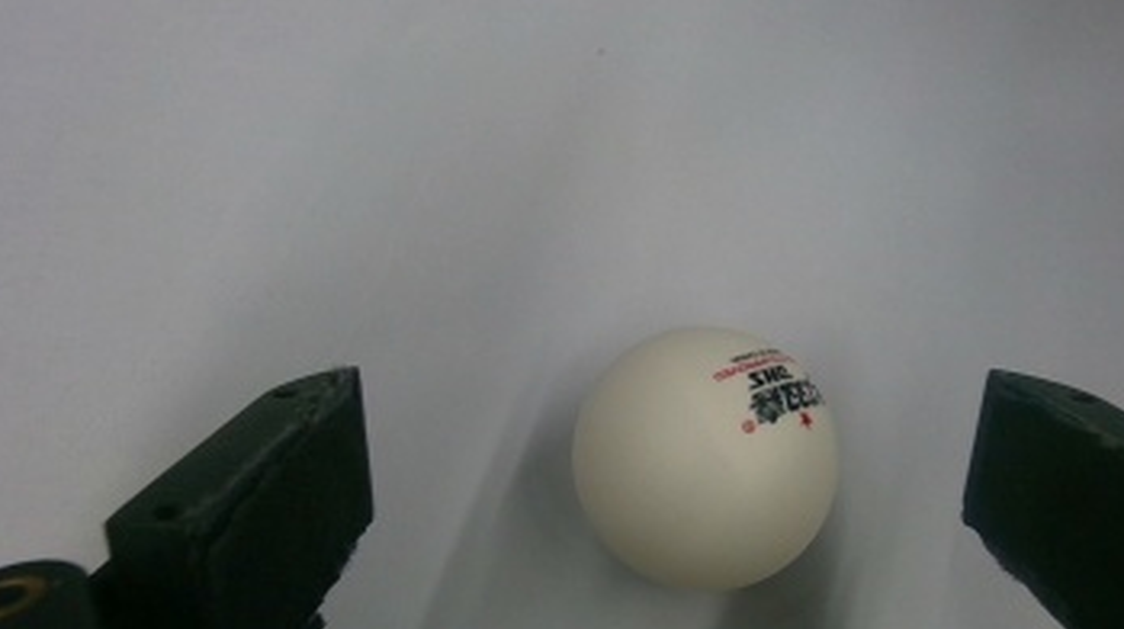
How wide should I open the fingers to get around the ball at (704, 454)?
37 mm
